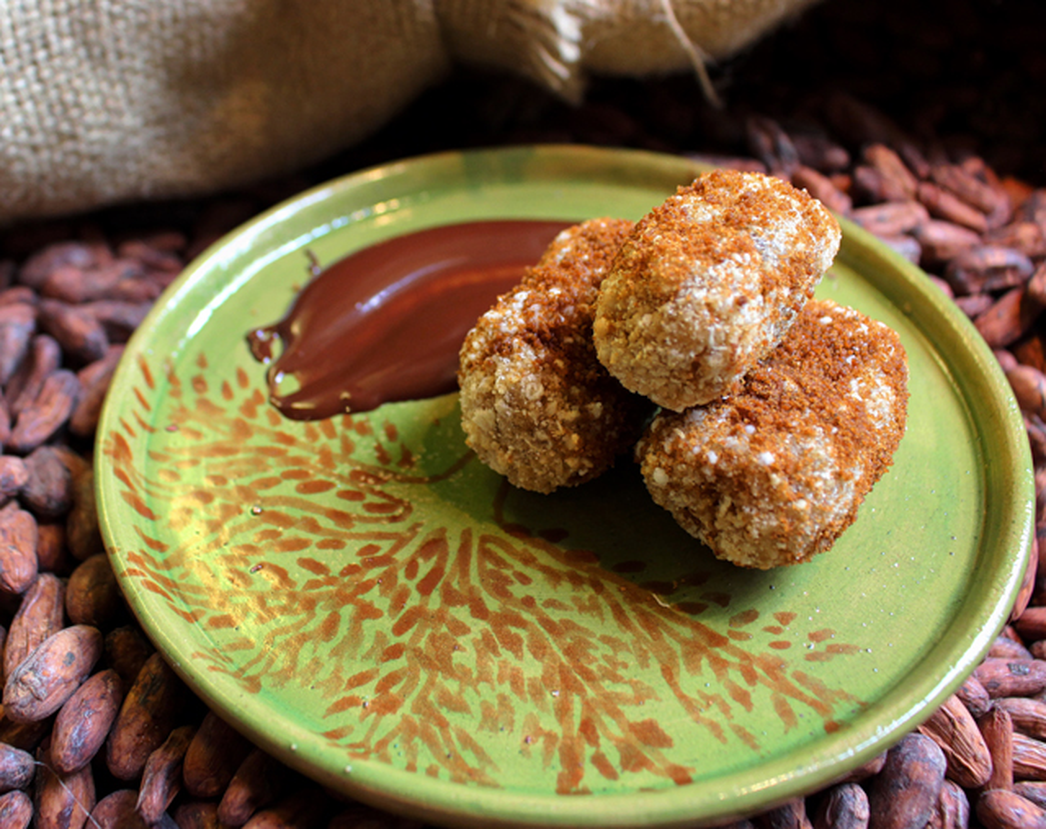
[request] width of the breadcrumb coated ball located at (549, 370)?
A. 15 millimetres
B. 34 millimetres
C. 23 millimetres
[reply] B.
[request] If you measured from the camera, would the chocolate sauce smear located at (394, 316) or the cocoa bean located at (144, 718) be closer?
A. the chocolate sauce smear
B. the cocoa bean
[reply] B.
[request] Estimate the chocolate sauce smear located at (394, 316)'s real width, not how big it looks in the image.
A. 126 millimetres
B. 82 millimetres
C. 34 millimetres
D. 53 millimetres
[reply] C.
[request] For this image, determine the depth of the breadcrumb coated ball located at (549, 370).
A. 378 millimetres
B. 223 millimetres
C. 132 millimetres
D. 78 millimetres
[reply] B.
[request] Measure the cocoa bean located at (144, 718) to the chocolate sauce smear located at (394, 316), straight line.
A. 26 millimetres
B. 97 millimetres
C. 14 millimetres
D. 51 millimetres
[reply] B.
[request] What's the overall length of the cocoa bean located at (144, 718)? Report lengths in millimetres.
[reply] 21 millimetres
